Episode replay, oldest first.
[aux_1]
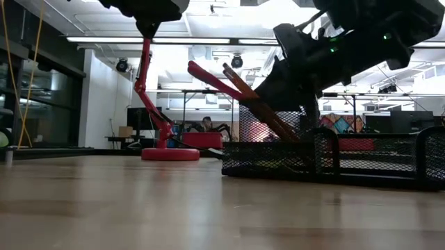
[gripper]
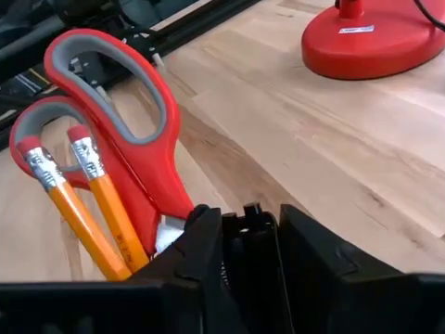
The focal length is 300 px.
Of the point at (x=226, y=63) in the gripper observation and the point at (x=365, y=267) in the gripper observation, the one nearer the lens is the point at (x=365, y=267) in the gripper observation.
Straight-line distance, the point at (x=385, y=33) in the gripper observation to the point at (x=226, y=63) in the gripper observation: 17.5 centimeters.
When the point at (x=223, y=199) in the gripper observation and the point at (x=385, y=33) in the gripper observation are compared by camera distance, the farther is the point at (x=385, y=33) in the gripper observation.
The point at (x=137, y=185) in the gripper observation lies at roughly 12.5 centimeters from the camera.
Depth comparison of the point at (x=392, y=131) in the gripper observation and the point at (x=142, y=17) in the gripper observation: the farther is the point at (x=142, y=17) in the gripper observation.
